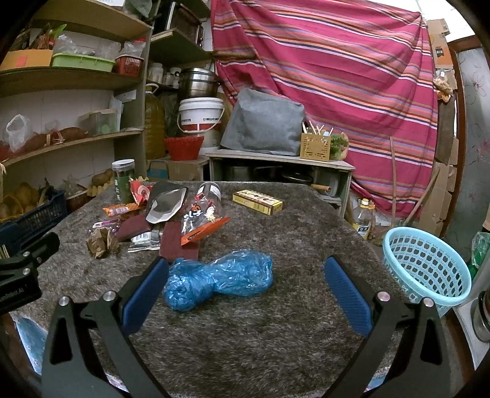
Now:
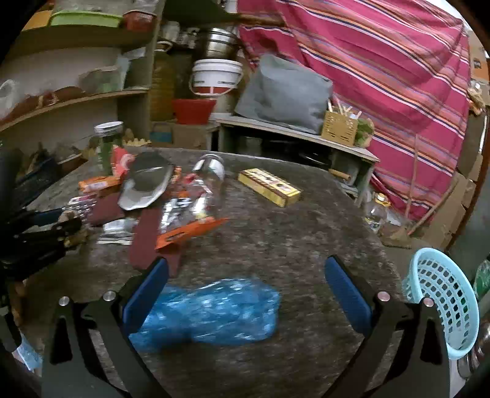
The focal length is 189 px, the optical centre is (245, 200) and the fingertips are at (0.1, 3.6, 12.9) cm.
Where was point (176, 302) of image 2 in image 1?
[202, 269]
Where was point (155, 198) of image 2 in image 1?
[175, 213]
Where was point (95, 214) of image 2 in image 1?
[123, 231]
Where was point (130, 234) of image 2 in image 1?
[156, 242]
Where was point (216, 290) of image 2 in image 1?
[228, 259]
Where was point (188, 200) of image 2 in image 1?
[200, 211]
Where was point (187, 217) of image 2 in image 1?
[201, 221]
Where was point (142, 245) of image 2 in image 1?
[169, 245]
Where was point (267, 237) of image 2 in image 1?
[260, 235]
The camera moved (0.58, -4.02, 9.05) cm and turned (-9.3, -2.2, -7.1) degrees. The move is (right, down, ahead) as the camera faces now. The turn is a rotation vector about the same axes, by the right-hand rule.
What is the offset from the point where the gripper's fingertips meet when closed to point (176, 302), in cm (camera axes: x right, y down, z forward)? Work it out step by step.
Same point in image 1: (202, 269)
Lens distortion: too large to triangulate
Estimated depth ~ 12.4 cm
Right of the camera ~ -5.3 cm
Down from the camera ~ 7.9 cm
Offset = (right, down, depth) - fingertips = (-5.3, 7.9, 12.4) - (0.1, 3.6, 12.9) = (-5.4, 4.3, -0.5) cm
Between the fingers? no
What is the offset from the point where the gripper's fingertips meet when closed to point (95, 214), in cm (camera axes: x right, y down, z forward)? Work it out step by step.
Same point in image 1: (123, 231)
Lens distortion: too large to triangulate
Estimated depth ~ 22.2 cm
Right of the camera ~ -23.1 cm
Down from the camera ~ 2.0 cm
Offset = (right, down, depth) - fingertips = (-23.1, 2.0, 22.2) - (0.1, 3.6, 12.9) = (-23.2, -1.6, 9.3) cm
Between the fingers? no
